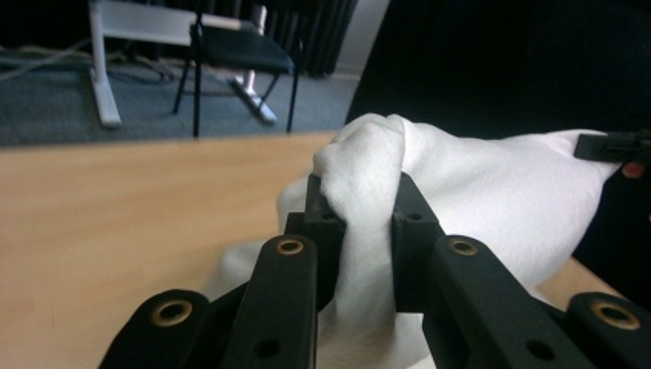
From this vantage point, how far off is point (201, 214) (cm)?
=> 36.0
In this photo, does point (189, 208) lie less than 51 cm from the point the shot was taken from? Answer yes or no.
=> yes
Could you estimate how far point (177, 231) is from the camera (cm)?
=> 33.3
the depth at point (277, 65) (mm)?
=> 1348
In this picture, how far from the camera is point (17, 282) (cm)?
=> 25.3
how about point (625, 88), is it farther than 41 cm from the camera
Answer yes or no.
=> yes
